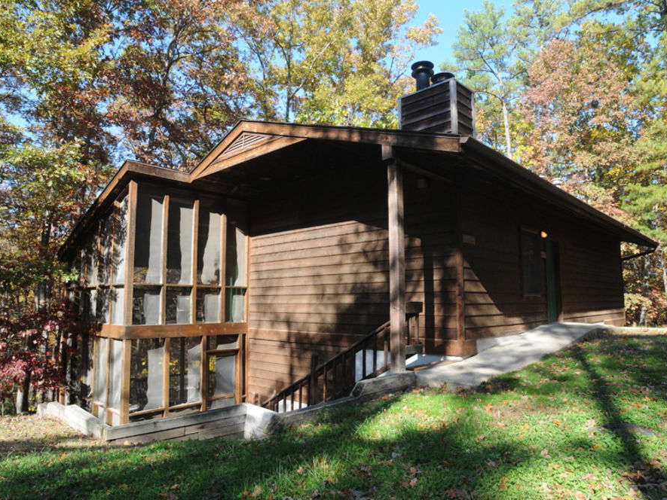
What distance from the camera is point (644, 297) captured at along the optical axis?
22934 millimetres

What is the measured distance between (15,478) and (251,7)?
17250mm

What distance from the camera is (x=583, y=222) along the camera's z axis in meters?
11.7

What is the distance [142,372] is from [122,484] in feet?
16.5

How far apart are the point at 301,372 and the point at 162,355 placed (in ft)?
8.48

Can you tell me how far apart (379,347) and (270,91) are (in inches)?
650

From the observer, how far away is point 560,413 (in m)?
4.39

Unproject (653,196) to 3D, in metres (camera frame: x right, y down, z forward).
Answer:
(12.53, -2.08, 17.41)

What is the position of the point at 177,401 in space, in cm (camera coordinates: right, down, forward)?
(-290, 282, 835)

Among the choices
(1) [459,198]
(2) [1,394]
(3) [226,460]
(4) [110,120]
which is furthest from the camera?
(4) [110,120]

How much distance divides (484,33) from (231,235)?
80.6 feet

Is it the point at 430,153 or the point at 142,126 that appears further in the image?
the point at 142,126

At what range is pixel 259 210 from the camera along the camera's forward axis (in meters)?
10.0

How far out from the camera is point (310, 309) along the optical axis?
8.72m

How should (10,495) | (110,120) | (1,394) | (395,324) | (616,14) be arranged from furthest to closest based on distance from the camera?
(616,14) → (110,120) → (1,394) → (395,324) → (10,495)

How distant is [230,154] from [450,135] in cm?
414

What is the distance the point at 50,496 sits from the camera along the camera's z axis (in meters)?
3.47

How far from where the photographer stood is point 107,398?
798 centimetres

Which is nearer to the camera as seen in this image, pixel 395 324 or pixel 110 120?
pixel 395 324

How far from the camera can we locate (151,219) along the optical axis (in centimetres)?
841

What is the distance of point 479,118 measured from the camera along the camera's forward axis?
27.2 m

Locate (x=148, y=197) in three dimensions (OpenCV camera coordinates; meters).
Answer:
(-3.45, -0.98, 8.37)

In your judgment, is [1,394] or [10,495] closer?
[10,495]
